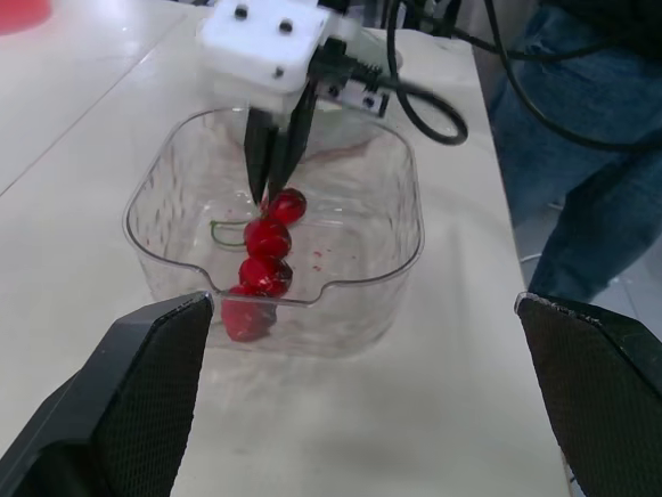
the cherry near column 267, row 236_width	0.028 m
